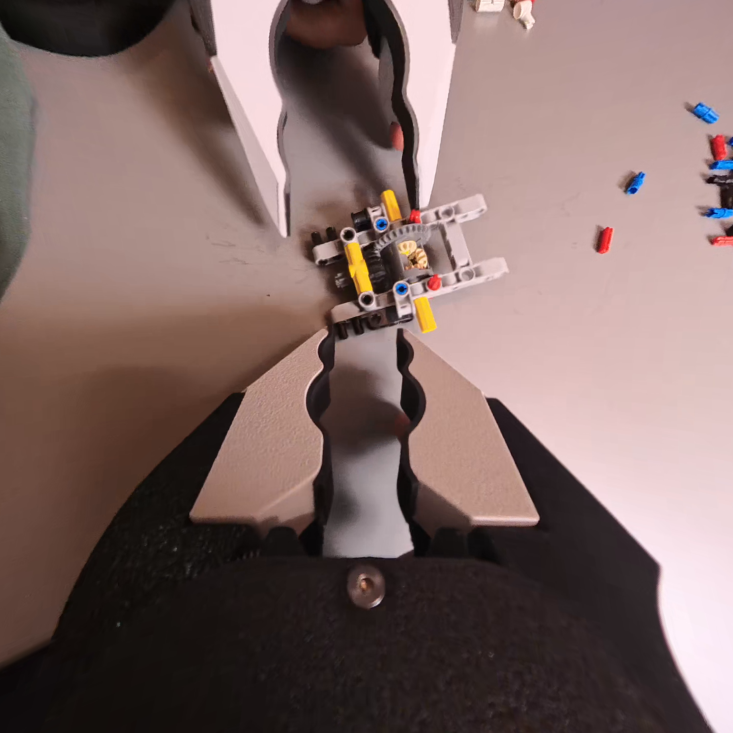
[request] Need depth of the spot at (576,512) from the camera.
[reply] 6.4 centimeters
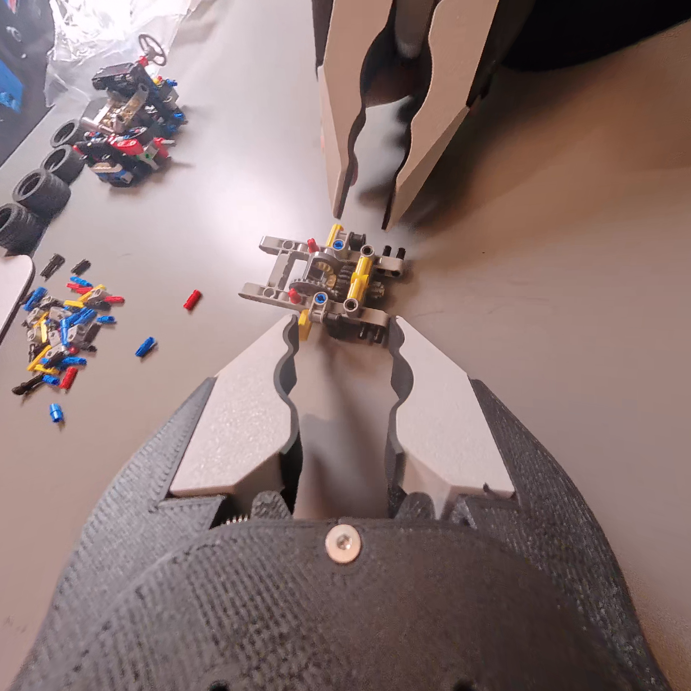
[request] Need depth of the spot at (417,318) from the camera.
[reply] 15.7 centimeters
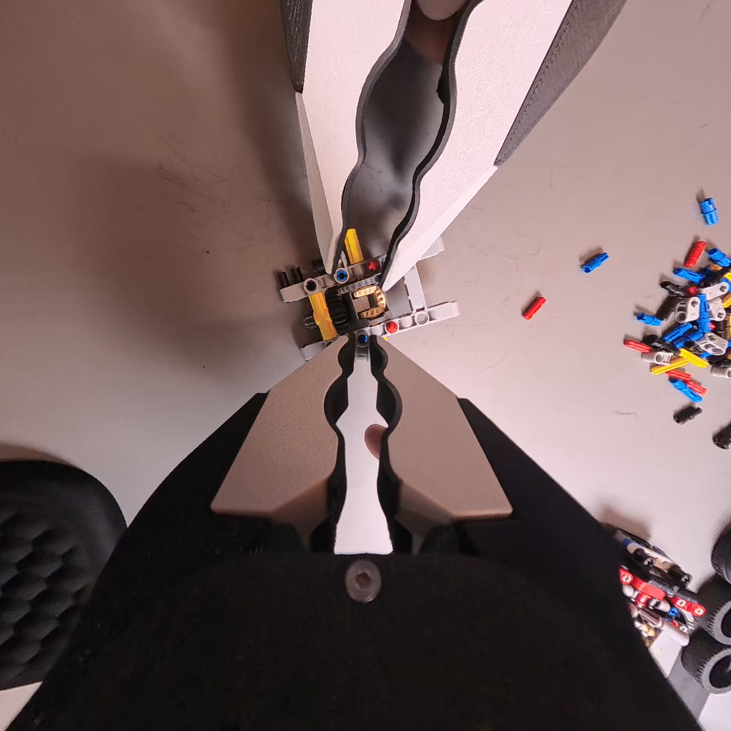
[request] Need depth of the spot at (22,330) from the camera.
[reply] 16.1 centimeters
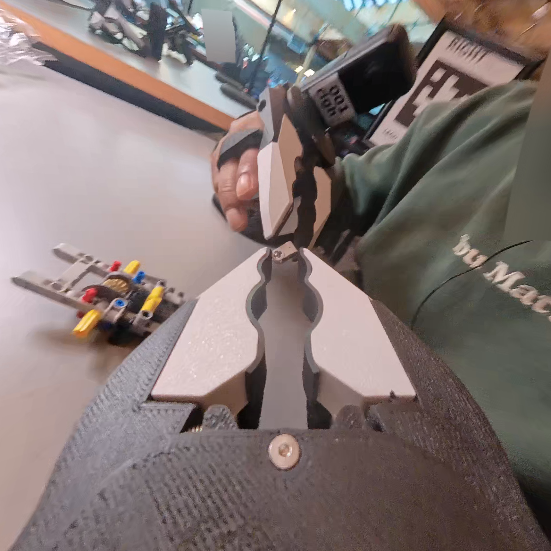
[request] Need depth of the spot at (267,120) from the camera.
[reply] 17.4 centimeters
